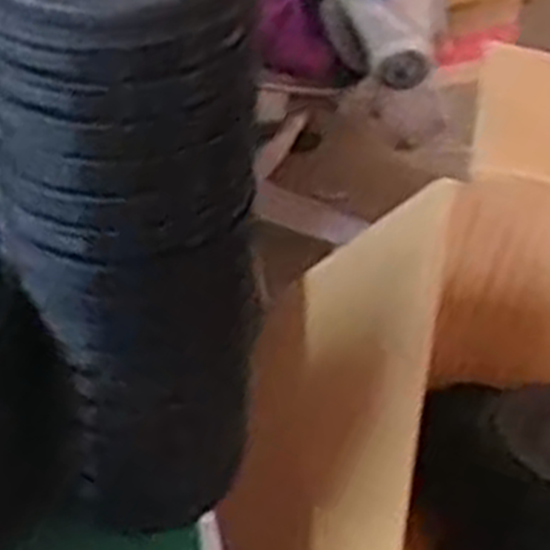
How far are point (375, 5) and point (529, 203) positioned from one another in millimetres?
435

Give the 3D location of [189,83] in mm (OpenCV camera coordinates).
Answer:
(-35, -79, 496)

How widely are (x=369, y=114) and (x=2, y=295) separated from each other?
1097 millimetres

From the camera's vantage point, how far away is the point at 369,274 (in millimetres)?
1076

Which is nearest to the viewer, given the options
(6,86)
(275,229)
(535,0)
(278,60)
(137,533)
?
(6,86)

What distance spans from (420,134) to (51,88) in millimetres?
1170

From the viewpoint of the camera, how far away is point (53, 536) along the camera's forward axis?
0.644 metres

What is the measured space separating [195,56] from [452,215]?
0.557m

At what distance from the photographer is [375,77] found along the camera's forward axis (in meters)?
1.504

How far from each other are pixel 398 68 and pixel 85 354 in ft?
3.173

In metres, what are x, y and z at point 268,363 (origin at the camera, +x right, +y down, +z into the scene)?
(-0.006, 0.072, 1.001)

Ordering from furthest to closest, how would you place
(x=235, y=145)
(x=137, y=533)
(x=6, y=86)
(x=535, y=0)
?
(x=535, y=0) → (x=137, y=533) → (x=235, y=145) → (x=6, y=86)

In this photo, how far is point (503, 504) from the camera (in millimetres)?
994

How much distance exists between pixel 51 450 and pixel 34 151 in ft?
0.624

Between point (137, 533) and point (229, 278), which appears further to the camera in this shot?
point (137, 533)

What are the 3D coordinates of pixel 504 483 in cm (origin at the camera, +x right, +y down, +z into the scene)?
(17.8, 16.2, 98.8)

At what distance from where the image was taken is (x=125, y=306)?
56.0 centimetres

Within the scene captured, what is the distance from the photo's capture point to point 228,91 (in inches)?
20.57

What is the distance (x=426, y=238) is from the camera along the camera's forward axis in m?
1.038

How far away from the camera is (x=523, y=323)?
42.30 inches

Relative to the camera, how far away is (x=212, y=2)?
490mm

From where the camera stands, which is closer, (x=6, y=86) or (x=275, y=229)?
(x=6, y=86)

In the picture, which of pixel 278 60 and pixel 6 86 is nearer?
pixel 6 86
